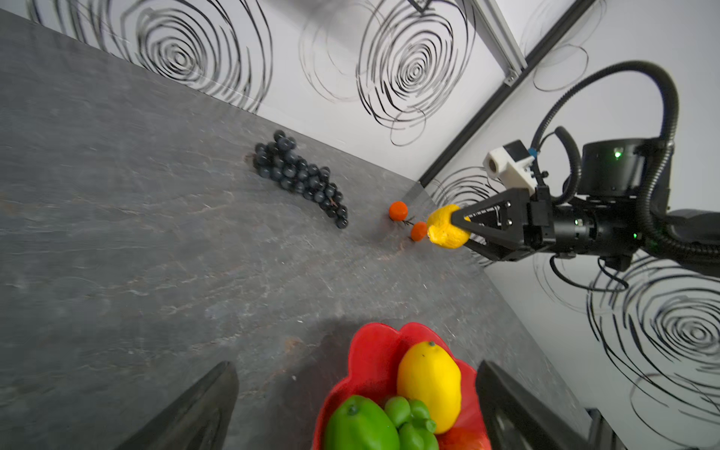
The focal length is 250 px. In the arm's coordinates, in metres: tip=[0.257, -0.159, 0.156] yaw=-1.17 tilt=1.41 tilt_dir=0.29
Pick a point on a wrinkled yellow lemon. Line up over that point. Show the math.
Wrinkled yellow lemon: pixel (446, 228)
Spot straight below the gripper: below the picture
Offset right in the picture: about 0.150 m
Offset up in the picture: about 0.206 m
Picture right, in the arm's axes = (cos(yaw), sin(yaw)) = (cos(-1.17), sin(-1.17)) = (0.390, -0.921)
Picture up, in the arm's axes = (-sin(yaw), cos(yaw)) = (0.921, 0.390)
Move = offset right * picture right + offset up * picture up = 0.150 * (0.390, -0.921) + 0.206 * (0.921, 0.390) = (0.248, -0.058) m
New position = tip + move = (0.257, -0.159) + (0.248, -0.058) = (0.505, -0.217) m
Distance to move = sqrt(0.248^2 + (-0.058)^2) = 0.255 m
Lined up already (within 0.02 m)? 0.255 >= 0.02, so no
